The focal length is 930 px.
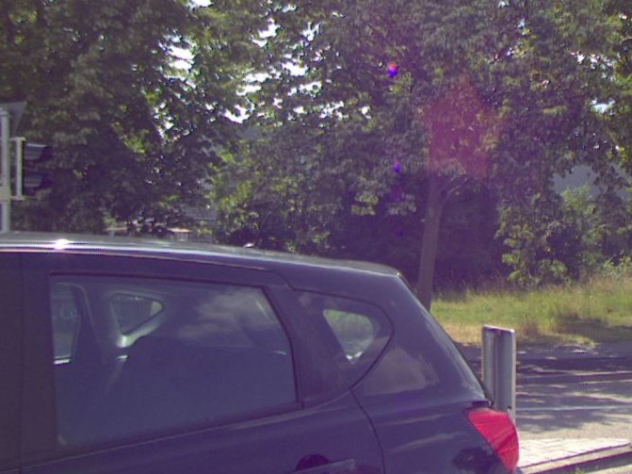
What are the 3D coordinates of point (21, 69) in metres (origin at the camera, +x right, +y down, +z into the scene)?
(-6.45, -3.56, 21.43)

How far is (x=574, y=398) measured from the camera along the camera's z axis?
1138cm

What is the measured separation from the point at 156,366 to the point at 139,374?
10cm

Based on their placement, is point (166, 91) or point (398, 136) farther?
point (166, 91)

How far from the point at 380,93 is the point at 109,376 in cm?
1612

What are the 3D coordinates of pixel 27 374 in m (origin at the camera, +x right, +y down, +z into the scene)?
(-1.03, 0.48, 3.45)

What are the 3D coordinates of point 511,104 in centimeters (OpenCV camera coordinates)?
(383, -249, 1803)

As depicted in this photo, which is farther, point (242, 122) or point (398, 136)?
point (242, 122)

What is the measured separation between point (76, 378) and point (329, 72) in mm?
16394

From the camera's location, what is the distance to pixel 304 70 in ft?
58.3

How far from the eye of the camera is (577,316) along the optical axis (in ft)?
84.0

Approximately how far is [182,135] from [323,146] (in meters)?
6.56

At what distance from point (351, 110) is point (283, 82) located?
152 cm

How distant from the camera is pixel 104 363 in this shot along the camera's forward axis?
3650 millimetres

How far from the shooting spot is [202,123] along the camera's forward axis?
2168 centimetres

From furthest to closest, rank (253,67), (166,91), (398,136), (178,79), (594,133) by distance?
(178,79)
(166,91)
(594,133)
(253,67)
(398,136)

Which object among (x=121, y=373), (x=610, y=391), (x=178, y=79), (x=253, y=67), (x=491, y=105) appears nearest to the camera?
(x=121, y=373)

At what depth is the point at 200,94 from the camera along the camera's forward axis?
23843mm

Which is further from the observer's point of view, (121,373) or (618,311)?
(618,311)

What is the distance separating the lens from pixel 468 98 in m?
20.1

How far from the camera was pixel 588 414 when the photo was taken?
32.5ft

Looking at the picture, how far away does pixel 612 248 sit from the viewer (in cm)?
5477

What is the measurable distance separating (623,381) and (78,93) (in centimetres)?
1185
